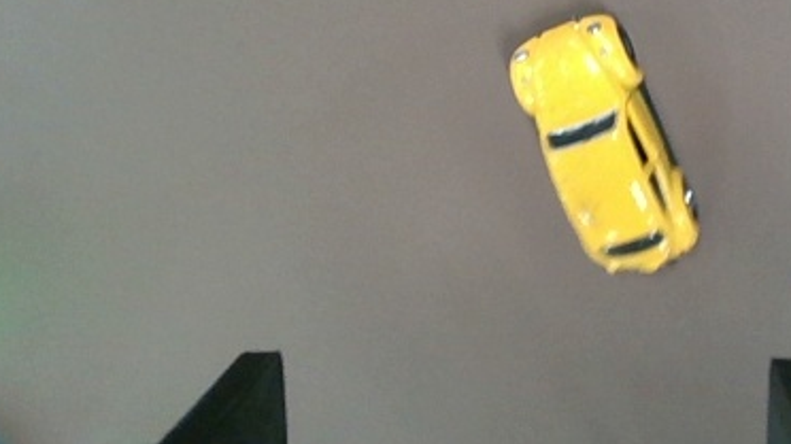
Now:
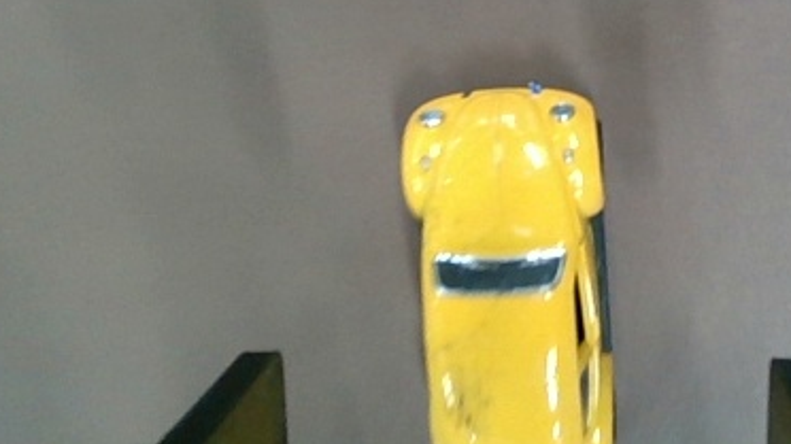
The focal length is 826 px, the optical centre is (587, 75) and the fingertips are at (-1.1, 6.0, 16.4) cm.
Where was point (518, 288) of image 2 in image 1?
[594, 137]
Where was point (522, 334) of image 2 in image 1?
[605, 163]
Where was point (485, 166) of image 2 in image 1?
[559, 74]
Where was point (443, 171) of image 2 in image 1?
[537, 83]
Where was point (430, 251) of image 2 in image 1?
[543, 132]
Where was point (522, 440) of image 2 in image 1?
[628, 227]
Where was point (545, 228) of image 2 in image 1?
[602, 99]
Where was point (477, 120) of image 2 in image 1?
[547, 48]
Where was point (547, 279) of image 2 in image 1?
[610, 127]
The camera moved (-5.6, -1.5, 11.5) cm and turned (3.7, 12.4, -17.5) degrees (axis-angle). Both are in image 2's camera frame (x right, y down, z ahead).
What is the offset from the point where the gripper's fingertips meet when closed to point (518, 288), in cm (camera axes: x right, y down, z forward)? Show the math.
Same point in image 1: (594, 137)
Lens distortion: small
With the camera's turn undone = (594, 137) rotated by (-3.7, -12.4, 17.5) degrees = (387, 164)
Shift in x = 387 - 518 = -131 px
Pixels from centre = 387 - 587 = -200 px
Depth = (focal length * move right - pixels from centre * move ahead) / shift = (826 * (-5.6) - (-200) * 11.5) / (-131) = (-4625.6 - (-2300)) / (-131) = -2325.6 / (-131) = 17.8 cm
Right of the camera = (x - centre x) * depth / focal length = (518 - 587) * 17.8 / 826 = -1.5 cm
Down from the camera = (y - centre y) * depth / focal length = (288 - 75) * 17.8 / 826 = 4.6 cm
Offset = (right, down, depth) - fingertips = (-1.5, 4.6, 17.8) - (-1.1, 6.0, 16.4) = (-0.4, -1.4, 1.4) cm
Between the fingers? no
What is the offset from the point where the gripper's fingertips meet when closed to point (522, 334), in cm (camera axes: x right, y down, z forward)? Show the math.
Same point in image 1: (605, 163)
Lens distortion: small
With the camera's turn undone = (605, 163) rotated by (-3.7, -12.4, 17.5) degrees = (389, 193)
Shift in y = 193 - 334 = -141 px
Pixels from centre = 193 - 75 = 118 px
Depth = (focal length * move down - pixels from centre * move ahead) / shift = (826 * (-1.5) - 118 * 11.5) / (-141) = (-1239 - 1357) / (-141) = -2596 / (-141) = 18.4 cm
Right of the camera = (x - centre x) * depth / focal length = (522 - 587) * 18.4 / 826 = -1.4 cm
Down from the camera = (y - centre y) * depth / focal length = (334 - 75) * 18.4 / 826 = 5.8 cm
Offset = (right, down, depth) - fingertips = (-1.4, 5.8, 18.4) - (-1.1, 6.0, 16.4) = (-0.3, -0.2, 2.0) cm
Between the fingers? no
